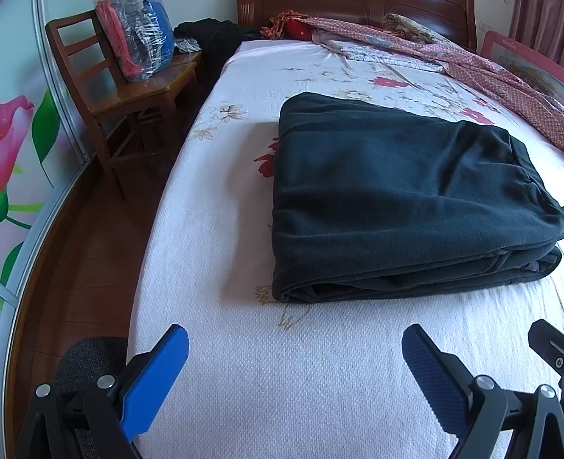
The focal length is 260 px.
[INFO] the dark pants near (400, 199) z distance from camera: 16.4 cm.
[INFO] farther-by the wooden chair near (124, 97) vs pixel (180, 373): 55.5 cm.
[INFO] distance camera to the white textured bedsheet near (294, 416): 11.7 cm.
[INFO] pixel (509, 230) z-depth: 12.9 cm.
[INFO] farther target (pixel (340, 291), pixel (220, 48)): Pixel (220, 48).
